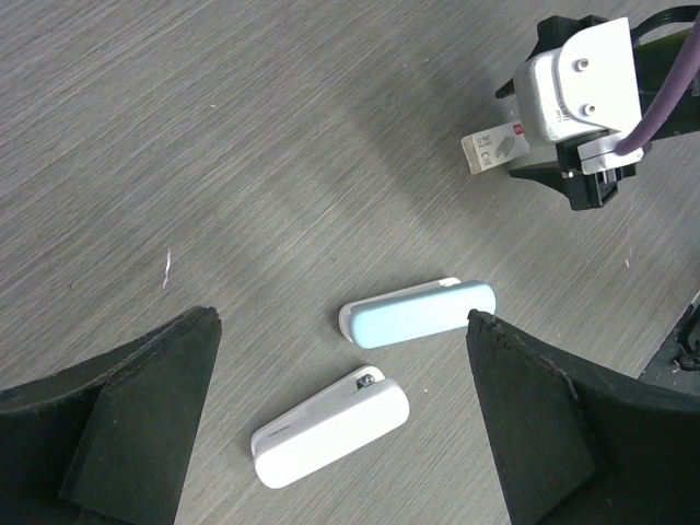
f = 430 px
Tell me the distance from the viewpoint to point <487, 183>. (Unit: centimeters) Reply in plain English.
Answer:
Point <487, 183> is at a depth of 36.5 centimeters.
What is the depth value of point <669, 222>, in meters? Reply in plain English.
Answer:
The estimated depth of point <669, 222> from the camera is 0.446 meters.
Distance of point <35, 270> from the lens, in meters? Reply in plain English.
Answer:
Looking through the camera, point <35, 270> is about 0.252 meters away.
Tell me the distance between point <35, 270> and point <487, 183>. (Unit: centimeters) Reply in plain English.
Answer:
Between point <35, 270> and point <487, 183>, the distance is 33.2 centimeters.
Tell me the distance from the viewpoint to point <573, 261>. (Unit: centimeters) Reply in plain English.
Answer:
Relative to the camera, point <573, 261> sits at a depth of 39.8 centimeters.
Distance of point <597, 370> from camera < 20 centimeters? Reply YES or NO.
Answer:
YES
